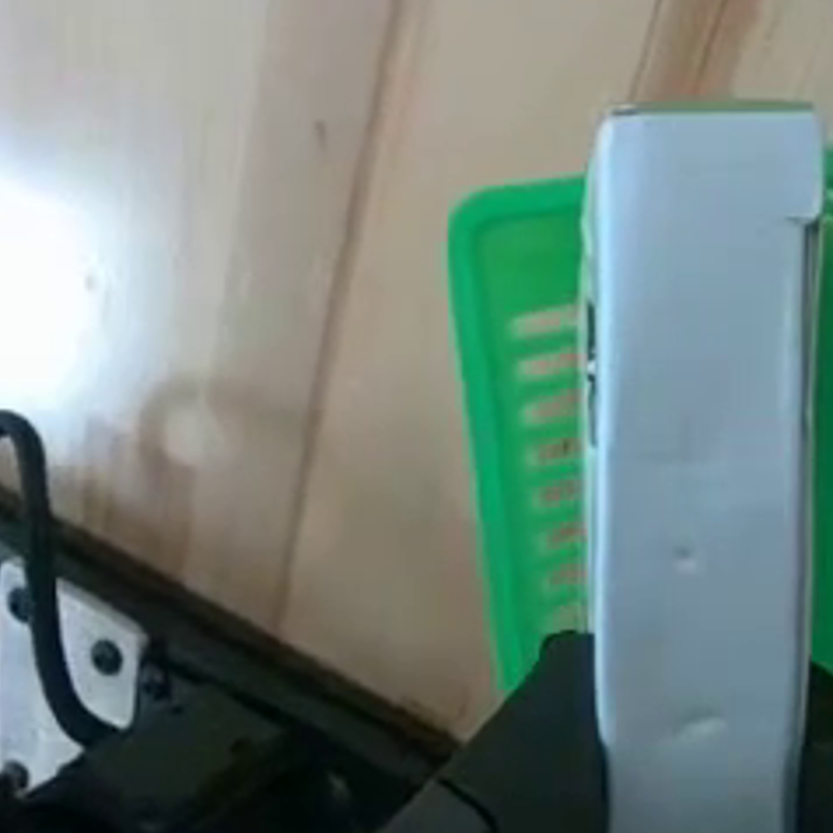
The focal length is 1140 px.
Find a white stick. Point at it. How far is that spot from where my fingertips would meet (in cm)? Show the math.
Where the fingertips would meet: pixel (674, 687), depth ≈ 11.0 cm
White stick: pixel (701, 551), depth ≈ 7.7 cm
Ahead = object depth - fingertip depth = 7.7 - 11.0 = -3.3 cm
Right of the fingertips ≈ -0.1 cm
Down from the fingertips ≈ -1.5 cm
Straight-line distance = √(ahead² + right² + down²) = √((-3.3)² + (-0.1)² + (-1.5)²) = 3.6 cm
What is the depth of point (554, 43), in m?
0.213
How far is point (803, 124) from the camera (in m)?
0.073
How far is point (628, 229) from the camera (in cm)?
7.5
